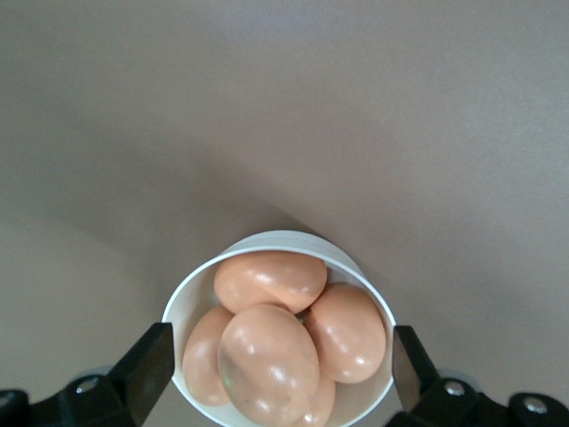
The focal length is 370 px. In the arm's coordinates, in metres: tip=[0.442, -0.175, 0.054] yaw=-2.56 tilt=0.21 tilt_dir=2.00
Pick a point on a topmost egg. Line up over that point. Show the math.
Topmost egg: pixel (268, 361)
Where the gripper would land: (286, 332)
Offset right in the picture ≈ -0.007 m
Offset up in the picture ≈ -0.007 m
Picture right, in the arm's axes = (cos(yaw), sin(yaw)) = (cos(-2.56), sin(-2.56)) = (-0.836, -0.549)
Picture up, in the arm's axes = (-sin(yaw), cos(yaw)) = (0.549, -0.836)
Move = offset right × picture right + offset up × picture up = -0.007 × (-0.836, -0.549) + (-0.007) × (0.549, -0.836) = (0.002, 0.010) m
Goal = tip + move = (0.442, -0.175) + (0.002, 0.010) = (0.444, -0.165) m
Length of the move = √(0.002² + 0.010²) = 0.010 m
Already lined up (within 0.02 m)? 0.010 < 0.02, so yes
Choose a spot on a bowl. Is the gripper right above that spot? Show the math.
Bowl: pixel (290, 246)
Where the gripper would land: (286, 332)
Offset right in the picture ≈ 0.001 m
Offset up in the picture ≈ 0.031 m
Picture right, in the arm's axes = (cos(yaw), sin(yaw)) = (cos(-2.56), sin(-2.56)) = (-0.836, -0.549)
Picture up, in the arm's axes = (-sin(yaw), cos(yaw)) = (0.549, -0.836)
Move = offset right × picture right + offset up × picture up = 0.001 × (-0.836, -0.549) + 0.031 × (0.549, -0.836) = (0.016, -0.026) m
Goal = tip + move = (0.442, -0.175) + (0.016, -0.026) = (0.458, -0.201) m
Length of the move = √(0.016² + (-0.026)²) = 0.031 m
Lined up (within 0.02 m)? 0.031 ≥ 0.02, so no
